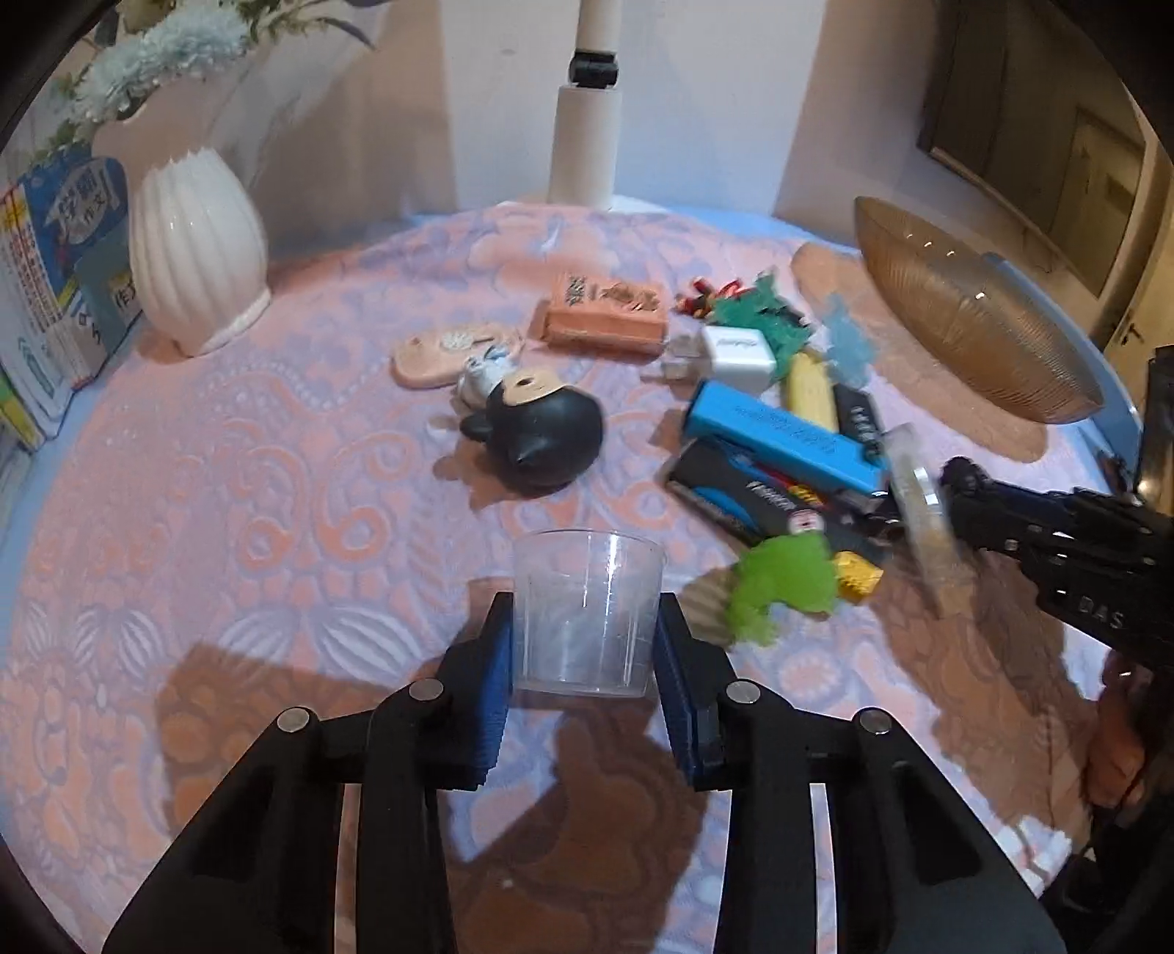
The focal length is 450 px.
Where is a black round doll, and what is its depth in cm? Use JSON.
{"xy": [544, 434], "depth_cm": 12.9}
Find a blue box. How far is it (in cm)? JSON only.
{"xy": [786, 437], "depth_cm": 14.8}
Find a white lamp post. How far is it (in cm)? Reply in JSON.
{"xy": [588, 125], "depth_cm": 23.3}
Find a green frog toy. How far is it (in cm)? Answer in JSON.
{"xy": [786, 580], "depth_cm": 10.3}
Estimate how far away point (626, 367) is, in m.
0.196
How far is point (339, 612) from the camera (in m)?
0.119
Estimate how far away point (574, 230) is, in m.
0.249
